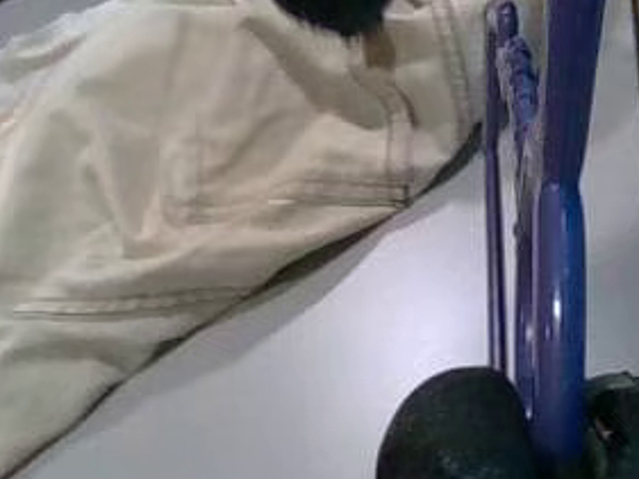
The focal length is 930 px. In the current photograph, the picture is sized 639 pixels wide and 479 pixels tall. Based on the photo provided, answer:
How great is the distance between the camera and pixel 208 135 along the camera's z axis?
0.505 m

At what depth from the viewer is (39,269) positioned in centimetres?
51.1

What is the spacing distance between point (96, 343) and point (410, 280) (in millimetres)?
160

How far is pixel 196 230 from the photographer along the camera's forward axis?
480mm

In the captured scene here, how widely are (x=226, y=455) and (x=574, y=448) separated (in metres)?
0.349

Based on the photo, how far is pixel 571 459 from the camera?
0.248ft

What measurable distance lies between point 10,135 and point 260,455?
12.15 inches

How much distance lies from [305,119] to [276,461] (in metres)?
0.179

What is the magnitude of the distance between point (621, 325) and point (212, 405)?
0.200 meters

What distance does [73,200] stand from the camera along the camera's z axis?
20.49 inches

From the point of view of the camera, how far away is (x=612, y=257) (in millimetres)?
359

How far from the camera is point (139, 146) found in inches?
20.45

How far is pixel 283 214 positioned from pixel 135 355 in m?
0.102

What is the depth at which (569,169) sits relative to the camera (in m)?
0.080

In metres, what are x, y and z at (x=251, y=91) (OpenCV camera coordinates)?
(-0.035, -0.076, 0.498)

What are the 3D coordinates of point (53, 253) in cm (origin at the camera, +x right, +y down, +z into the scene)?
(-14.0, 0.9, 51.3)

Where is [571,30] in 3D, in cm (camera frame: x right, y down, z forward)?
(2.0, -1.7, 7.3)

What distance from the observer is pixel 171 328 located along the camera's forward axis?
18.25 inches
